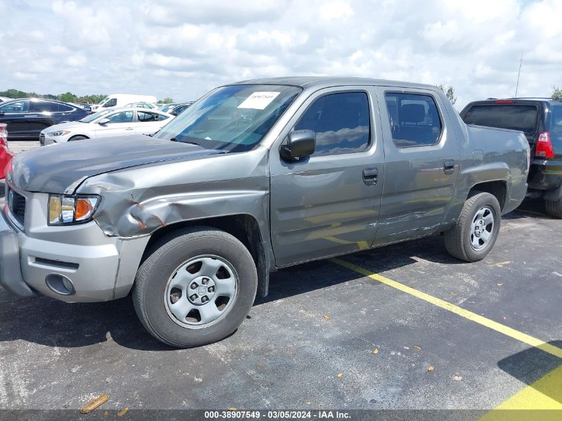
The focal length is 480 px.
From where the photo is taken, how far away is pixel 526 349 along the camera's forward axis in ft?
11.6

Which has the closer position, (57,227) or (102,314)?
(57,227)

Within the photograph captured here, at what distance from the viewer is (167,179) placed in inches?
120

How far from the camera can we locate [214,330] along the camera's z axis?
3367mm

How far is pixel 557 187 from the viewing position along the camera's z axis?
732 cm

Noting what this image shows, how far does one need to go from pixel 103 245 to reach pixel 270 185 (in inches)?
47.4

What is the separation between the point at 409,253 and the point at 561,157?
3282mm

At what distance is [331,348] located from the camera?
342 cm

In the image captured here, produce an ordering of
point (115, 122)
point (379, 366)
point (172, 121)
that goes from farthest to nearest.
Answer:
point (115, 122)
point (172, 121)
point (379, 366)

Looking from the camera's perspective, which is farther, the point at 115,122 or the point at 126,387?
the point at 115,122

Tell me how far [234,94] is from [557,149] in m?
5.32

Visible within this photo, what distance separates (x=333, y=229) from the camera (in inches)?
153

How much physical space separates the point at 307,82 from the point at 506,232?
4364 mm

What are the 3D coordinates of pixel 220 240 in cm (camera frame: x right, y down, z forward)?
(-41, 20, 325)

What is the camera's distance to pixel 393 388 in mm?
2977

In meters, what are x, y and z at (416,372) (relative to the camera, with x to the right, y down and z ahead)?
(0.89, 1.07, 3.16)

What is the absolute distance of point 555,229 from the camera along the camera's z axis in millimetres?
7069

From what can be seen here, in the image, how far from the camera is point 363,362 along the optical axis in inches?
129

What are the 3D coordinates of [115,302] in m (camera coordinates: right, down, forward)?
(-1.39, 0.78, 4.03)

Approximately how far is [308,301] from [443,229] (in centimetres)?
174

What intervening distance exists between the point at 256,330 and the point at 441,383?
1.37 meters

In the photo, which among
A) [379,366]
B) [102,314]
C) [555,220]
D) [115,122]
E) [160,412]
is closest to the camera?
[160,412]

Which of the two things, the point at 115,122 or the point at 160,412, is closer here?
the point at 160,412
